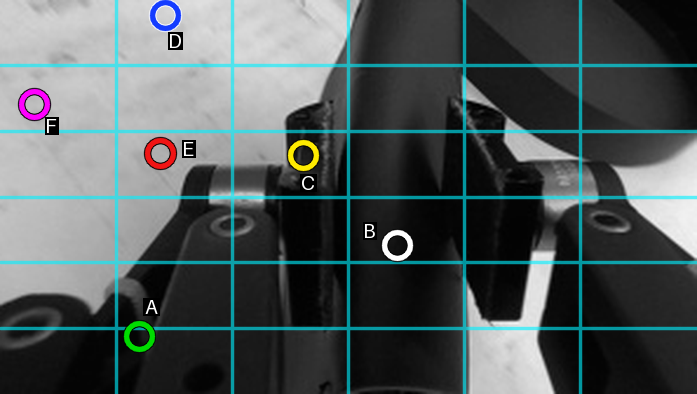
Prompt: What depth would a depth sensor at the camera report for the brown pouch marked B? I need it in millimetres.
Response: roughly 100 millimetres

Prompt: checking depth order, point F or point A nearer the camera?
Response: point A

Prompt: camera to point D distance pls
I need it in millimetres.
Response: roughly 208 millimetres

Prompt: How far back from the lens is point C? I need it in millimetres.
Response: roughly 91 millimetres

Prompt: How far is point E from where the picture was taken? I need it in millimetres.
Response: roughly 179 millimetres

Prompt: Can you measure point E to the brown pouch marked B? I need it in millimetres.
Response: roughly 112 millimetres

